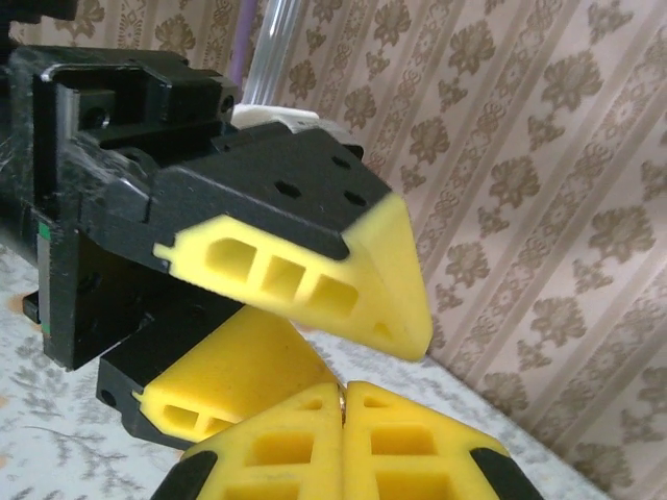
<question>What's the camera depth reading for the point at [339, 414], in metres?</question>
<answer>0.075 m</answer>
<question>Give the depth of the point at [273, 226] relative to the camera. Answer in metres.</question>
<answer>0.078 m</answer>
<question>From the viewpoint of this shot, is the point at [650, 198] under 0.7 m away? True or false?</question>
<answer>True</answer>
